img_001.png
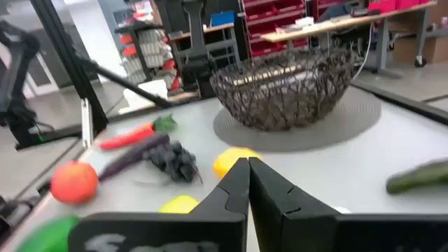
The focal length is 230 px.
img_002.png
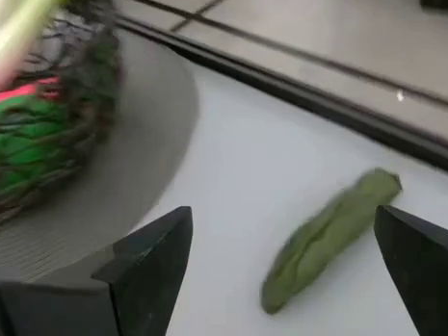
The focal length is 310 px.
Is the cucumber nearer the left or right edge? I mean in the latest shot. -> right
